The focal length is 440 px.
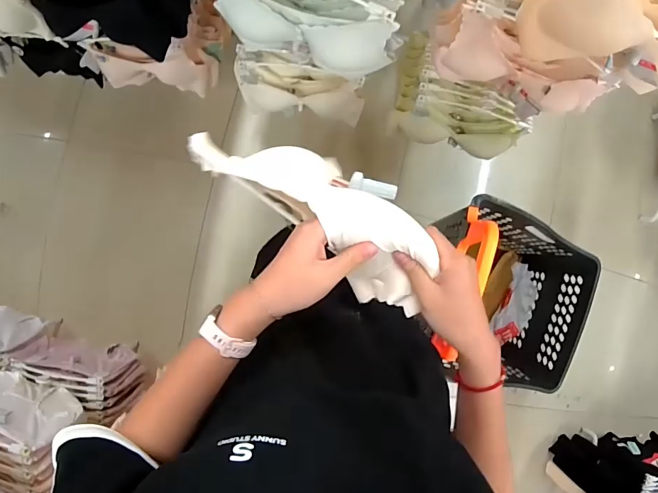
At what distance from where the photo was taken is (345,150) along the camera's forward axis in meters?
1.430

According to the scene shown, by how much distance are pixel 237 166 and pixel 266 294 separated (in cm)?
16.3

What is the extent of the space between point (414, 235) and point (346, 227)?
0.058 meters

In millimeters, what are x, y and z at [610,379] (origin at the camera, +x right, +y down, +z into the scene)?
(1179, 542, 1501)

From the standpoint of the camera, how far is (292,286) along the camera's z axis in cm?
35.9

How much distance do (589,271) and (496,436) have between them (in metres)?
0.840

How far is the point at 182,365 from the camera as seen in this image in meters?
0.370

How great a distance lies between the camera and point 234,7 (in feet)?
2.048

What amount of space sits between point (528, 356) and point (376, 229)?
1.009 m

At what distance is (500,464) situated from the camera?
380 millimetres

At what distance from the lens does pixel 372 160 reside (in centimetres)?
151.0

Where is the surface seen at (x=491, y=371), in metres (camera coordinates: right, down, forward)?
(0.154, 0.118, 0.384)

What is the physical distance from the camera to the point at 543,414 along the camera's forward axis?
4.964 ft

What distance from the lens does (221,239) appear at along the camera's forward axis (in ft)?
4.700

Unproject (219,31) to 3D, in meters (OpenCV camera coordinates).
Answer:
(-0.275, -0.538, 0.977)

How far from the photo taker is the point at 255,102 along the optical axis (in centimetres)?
102.2

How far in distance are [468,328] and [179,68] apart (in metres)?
0.888
